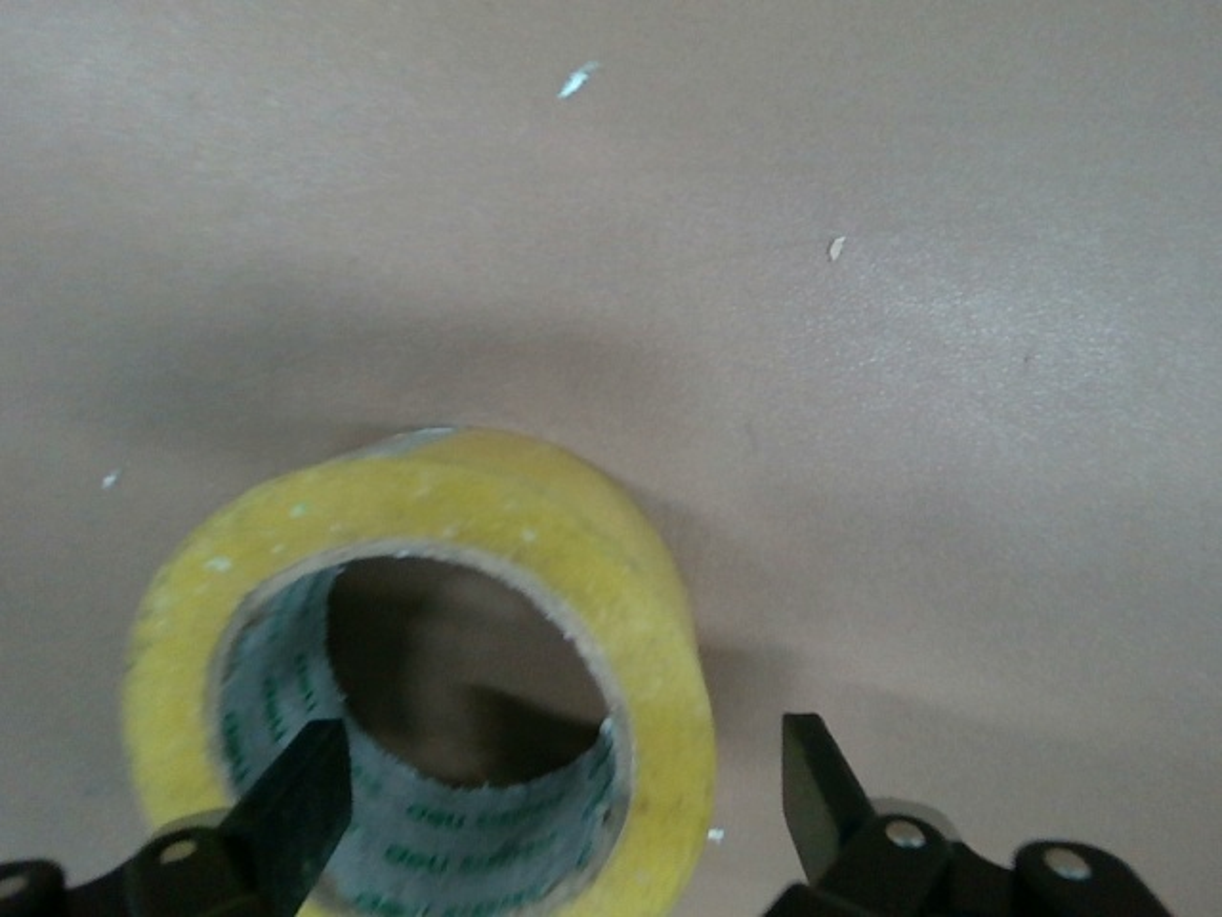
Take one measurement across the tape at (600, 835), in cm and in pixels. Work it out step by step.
Physical size ≈ 10.6 cm
Edges: (128, 673), (699, 673)
Apparent size = 699 - 128 = 571 px
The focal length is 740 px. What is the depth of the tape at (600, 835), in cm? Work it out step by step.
Distance from the camera = focal length · physical size / apparent size = 740 · 10.6 / 571 = 13.7 cm
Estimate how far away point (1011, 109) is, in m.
0.15
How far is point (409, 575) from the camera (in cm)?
17.5
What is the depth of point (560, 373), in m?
0.16
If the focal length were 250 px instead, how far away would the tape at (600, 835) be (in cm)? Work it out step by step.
Distance from the camera = focal length · physical size / apparent size = 250 · 10.6 / 571 = 4.6 cm
